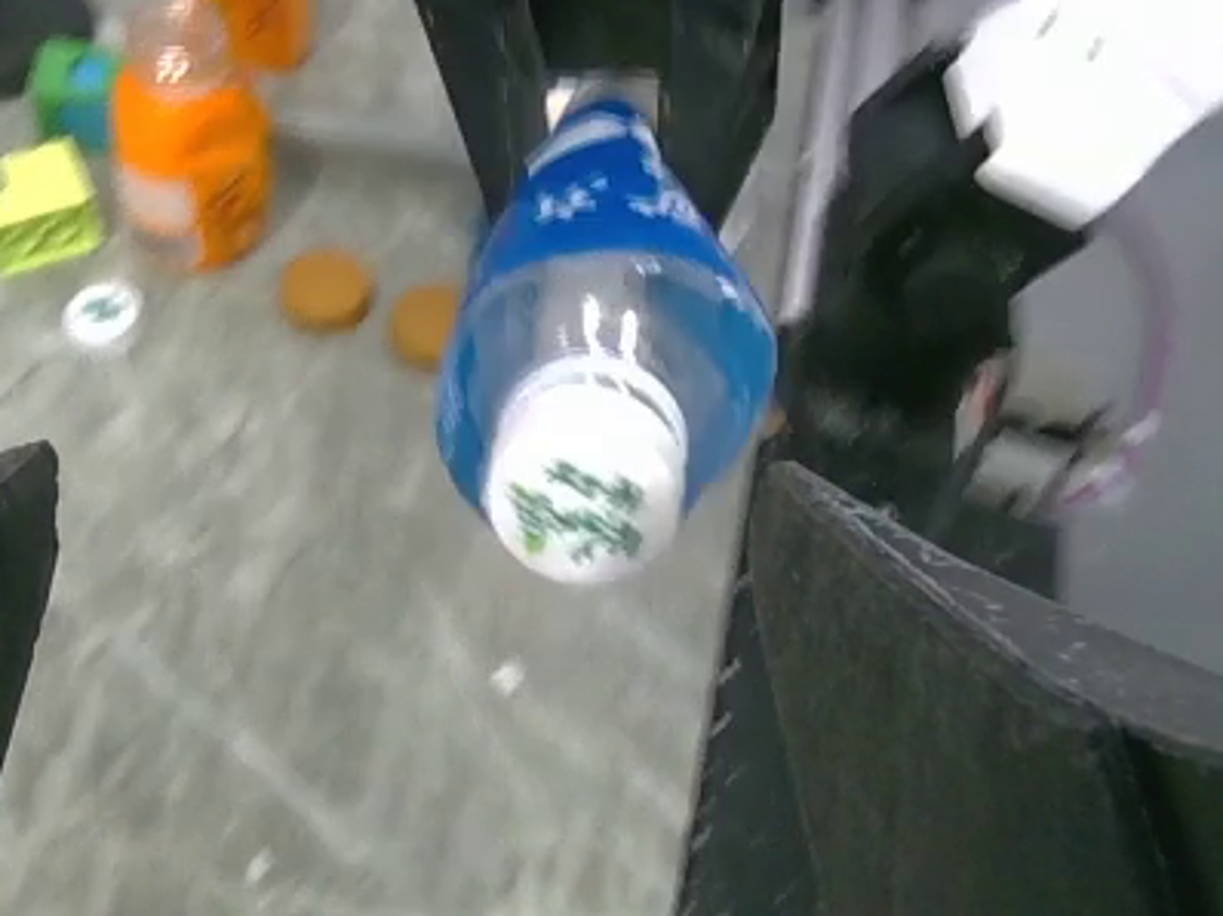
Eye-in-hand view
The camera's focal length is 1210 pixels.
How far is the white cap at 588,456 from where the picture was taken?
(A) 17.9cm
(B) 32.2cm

A

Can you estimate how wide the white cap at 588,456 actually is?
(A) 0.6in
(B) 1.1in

B

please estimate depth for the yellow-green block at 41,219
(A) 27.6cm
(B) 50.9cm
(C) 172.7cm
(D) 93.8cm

B

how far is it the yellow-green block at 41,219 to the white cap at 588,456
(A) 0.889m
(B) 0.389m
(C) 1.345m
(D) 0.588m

B

